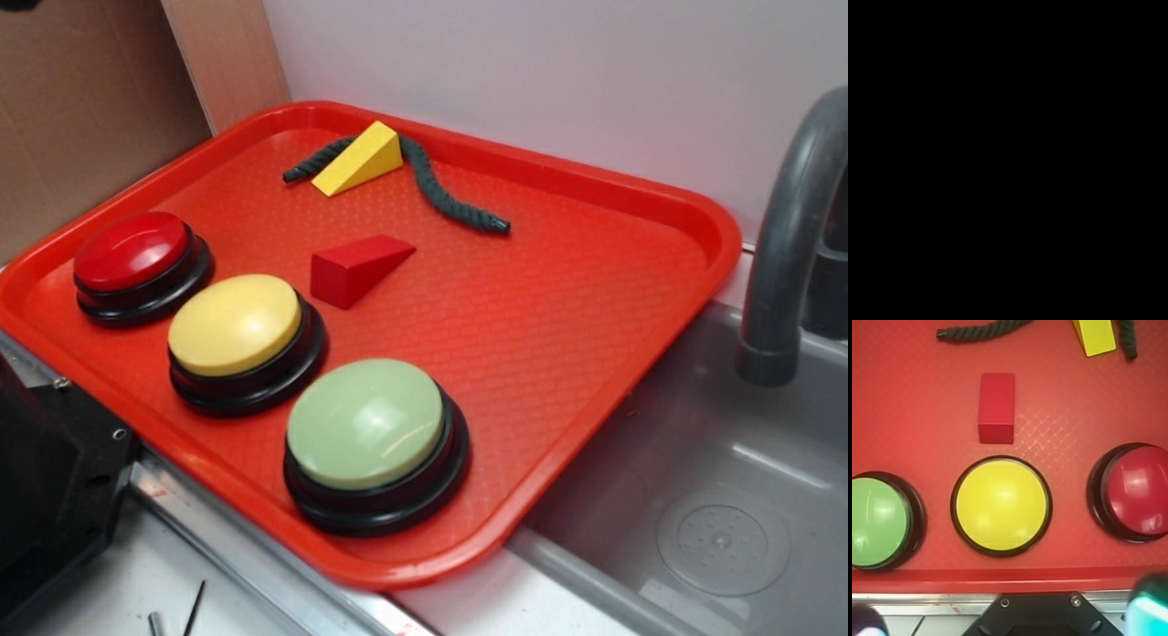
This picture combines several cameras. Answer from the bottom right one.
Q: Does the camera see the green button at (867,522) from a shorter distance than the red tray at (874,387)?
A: Yes.
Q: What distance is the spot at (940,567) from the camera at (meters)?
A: About 0.276 meters from the camera.
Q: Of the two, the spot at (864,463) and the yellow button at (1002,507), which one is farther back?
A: The spot at (864,463).
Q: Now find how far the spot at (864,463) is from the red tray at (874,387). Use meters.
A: It comes to 0.071 meters.
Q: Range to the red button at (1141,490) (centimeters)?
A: The depth is 25.4 centimeters.
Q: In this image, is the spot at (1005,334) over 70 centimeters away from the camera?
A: No.
